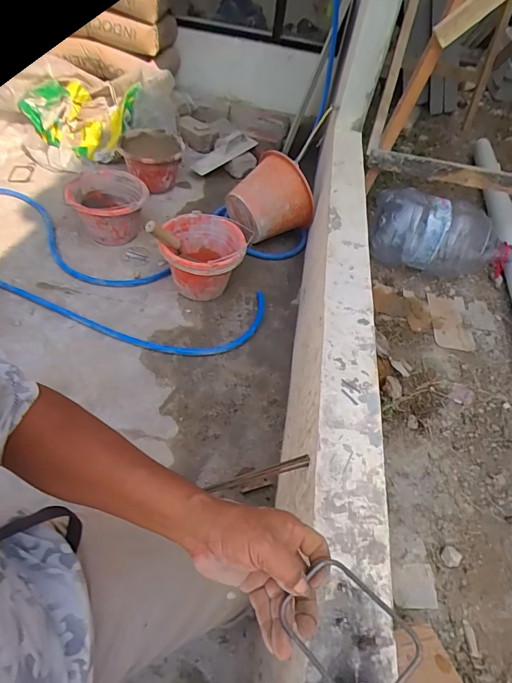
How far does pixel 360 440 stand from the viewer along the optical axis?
1.939 ft

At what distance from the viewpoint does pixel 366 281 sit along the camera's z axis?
82.7 centimetres

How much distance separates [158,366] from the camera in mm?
1071

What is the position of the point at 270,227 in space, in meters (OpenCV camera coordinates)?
(0.047, -0.380, 1.358)

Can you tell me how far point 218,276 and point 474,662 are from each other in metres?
0.961

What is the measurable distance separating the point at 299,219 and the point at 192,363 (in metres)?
0.631

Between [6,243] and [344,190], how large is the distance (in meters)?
1.049

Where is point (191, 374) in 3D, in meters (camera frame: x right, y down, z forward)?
(-0.168, 0.085, 1.066)

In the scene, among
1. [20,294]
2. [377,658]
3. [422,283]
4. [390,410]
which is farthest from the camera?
[422,283]

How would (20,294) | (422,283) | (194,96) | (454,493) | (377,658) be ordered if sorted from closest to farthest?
1. (377,658)
2. (454,493)
3. (20,294)
4. (422,283)
5. (194,96)

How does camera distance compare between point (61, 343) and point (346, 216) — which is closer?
point (346, 216)

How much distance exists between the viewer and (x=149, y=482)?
0.399 m

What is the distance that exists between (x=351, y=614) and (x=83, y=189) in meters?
1.362

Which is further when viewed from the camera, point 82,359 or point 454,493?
point 82,359

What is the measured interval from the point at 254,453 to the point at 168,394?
261 millimetres

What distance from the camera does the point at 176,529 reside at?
391 mm

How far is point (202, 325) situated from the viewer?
117.3 centimetres

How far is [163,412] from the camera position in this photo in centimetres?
98.7

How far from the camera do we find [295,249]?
1.398 meters

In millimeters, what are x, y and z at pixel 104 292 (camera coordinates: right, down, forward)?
(-451, -145, 1213)

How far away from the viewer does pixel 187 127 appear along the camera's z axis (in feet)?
5.962

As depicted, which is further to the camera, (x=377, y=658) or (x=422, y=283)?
(x=422, y=283)

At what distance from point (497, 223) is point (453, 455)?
3.055 ft
